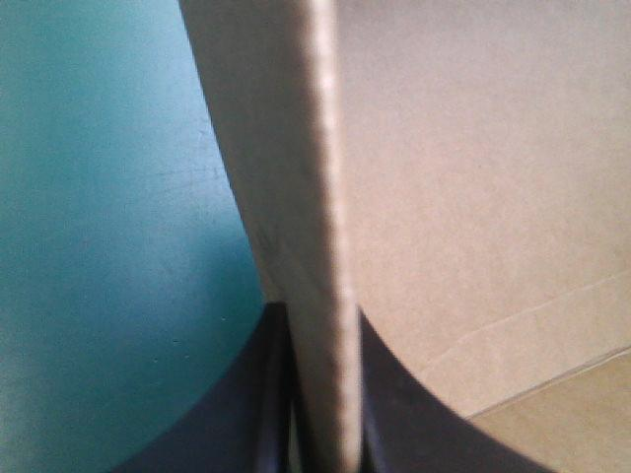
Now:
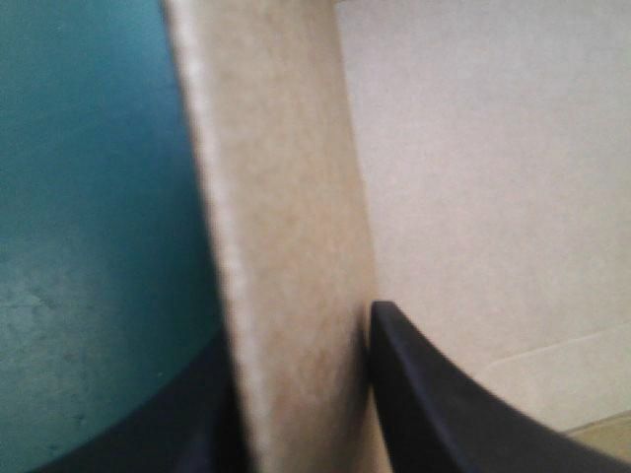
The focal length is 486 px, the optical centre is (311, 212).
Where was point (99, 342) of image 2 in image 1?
[171, 294]
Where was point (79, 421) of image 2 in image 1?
[153, 341]
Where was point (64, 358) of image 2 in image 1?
[149, 303]
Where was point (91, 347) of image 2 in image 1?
[166, 297]
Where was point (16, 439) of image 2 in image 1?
[113, 350]
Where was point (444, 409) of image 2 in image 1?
on the gripper
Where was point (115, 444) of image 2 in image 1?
on the gripper
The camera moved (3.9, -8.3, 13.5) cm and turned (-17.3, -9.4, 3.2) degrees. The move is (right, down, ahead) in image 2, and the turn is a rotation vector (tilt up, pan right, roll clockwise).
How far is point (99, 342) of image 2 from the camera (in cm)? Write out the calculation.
Same point in image 1: (171, 294)
Lens distortion: small
Corrected for the turn = (171, 294) rotated by (17.3, 9.4, -3.2) degrees = (256, 151)
Shift in y = 151 - 342 = -191 px
Pixels from centre = 151 - 212 = -61 px
Depth = (focal length · move down - pixels from centre · move ahead) / shift = (486 · (-8.3) - (-61) · 13.5) / (-191) = (-4033.8 - (-823.5)) / (-191) = -3210.3 / (-191) = 16.8 cm
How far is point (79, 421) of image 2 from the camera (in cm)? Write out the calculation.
Same point in image 1: (153, 341)
Lens distortion: small
Corrected for the turn = (153, 341) rotated by (17.3, 9.4, -3.2) degrees = (245, 195)
Shift in y = 195 - 421 = -226 px
Pixels from centre = 195 - 212 = -17 px
Depth = (focal length · move down - pixels from centre · move ahead) / shift = (486 · (-8.3) - (-17) · 13.5) / (-226) = (-4033.8 - (-229.5)) / (-226) = -3804.3 / (-226) = 16.8 cm
